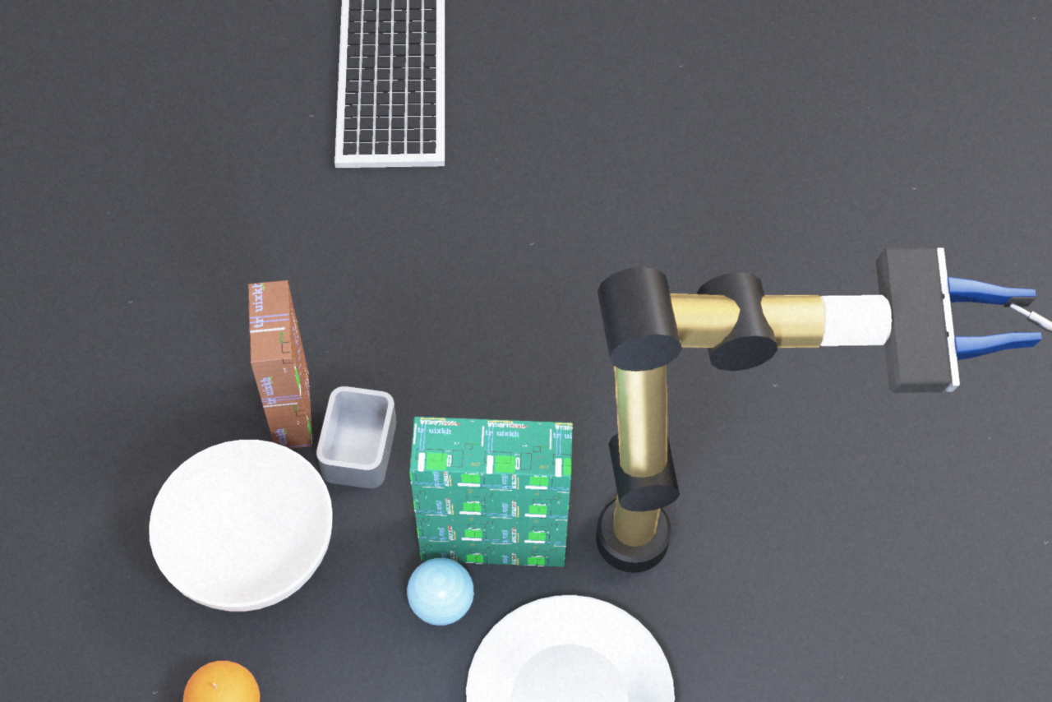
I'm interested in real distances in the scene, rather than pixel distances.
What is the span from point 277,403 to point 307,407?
0.079 meters

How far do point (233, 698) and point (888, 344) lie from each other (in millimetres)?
693

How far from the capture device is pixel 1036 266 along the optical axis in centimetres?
183.0

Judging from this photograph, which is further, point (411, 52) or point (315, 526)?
point (411, 52)

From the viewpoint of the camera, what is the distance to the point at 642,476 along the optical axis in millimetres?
1470

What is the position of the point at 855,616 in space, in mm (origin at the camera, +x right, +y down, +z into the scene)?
(336, 270, 1614)

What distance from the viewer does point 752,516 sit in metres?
1.668

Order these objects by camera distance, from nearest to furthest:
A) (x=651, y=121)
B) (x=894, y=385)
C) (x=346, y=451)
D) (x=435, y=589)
(x=894, y=385) < (x=435, y=589) < (x=346, y=451) < (x=651, y=121)

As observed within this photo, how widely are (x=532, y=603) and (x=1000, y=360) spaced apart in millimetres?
603

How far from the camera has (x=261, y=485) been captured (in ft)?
5.450

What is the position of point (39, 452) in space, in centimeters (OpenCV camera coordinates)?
(-52.3, 10.9, 170.0)

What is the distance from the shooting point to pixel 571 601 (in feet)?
5.232

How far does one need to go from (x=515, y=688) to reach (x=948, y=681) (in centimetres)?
43.2

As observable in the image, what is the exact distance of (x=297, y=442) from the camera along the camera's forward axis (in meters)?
1.694

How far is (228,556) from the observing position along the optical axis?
1.637 m

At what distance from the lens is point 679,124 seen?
1931mm

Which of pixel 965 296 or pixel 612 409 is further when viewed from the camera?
pixel 612 409
